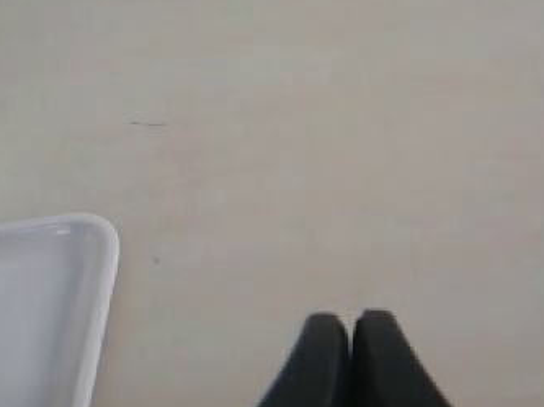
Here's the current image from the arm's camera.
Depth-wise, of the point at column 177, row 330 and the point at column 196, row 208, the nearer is the point at column 177, row 330.
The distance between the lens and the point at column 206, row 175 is 43.0 cm.
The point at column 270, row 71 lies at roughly 50.0 cm from the camera.
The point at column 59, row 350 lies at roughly 35.7 cm from the camera.
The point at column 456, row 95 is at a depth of 44.2 cm.
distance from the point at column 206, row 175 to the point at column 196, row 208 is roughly 2.5 cm
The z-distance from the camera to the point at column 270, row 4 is 57.0 cm.
